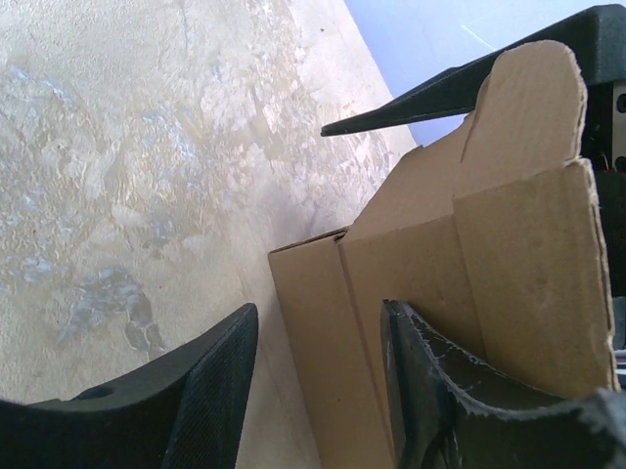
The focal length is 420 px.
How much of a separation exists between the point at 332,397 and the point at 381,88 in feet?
1.02

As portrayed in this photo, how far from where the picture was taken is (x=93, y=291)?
0.504 feet

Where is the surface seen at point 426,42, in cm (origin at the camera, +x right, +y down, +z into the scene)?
(12.2, -20.4, 43.8)

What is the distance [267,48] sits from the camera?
0.889ft

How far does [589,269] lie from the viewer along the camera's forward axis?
3.30 inches

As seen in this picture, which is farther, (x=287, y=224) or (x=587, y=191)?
(x=287, y=224)

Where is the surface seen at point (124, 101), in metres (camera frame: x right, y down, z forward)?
(-0.078, -0.055, 0.181)

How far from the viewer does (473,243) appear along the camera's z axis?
10.8 centimetres

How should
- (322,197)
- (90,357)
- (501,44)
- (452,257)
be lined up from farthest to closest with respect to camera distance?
(501,44), (322,197), (90,357), (452,257)

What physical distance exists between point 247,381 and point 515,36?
0.44 metres

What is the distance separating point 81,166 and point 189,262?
5.6 cm

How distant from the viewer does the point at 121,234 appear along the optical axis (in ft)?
0.55

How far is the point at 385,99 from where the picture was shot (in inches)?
16.22

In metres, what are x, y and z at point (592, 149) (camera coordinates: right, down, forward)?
(0.099, -0.030, 0.140)

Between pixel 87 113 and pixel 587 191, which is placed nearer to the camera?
pixel 587 191

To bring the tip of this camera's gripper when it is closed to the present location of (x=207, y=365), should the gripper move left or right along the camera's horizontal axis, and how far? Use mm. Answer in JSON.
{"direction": "left", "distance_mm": 27}

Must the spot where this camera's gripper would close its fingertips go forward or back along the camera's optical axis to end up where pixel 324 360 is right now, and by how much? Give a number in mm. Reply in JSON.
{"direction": "forward", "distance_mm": 56}

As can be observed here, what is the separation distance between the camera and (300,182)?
10.51 inches

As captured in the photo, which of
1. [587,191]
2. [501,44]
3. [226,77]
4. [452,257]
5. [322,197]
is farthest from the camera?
[501,44]

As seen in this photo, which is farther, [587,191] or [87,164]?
[87,164]

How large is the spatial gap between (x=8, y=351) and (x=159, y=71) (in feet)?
0.43

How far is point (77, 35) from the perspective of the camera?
0.17m

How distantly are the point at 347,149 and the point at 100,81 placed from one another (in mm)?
188

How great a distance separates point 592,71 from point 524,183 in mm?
57

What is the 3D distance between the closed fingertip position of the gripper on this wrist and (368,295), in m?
0.02

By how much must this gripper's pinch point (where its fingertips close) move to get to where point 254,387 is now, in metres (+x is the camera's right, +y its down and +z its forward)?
(-0.032, 0.047, 0.053)

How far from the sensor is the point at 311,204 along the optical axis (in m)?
0.27
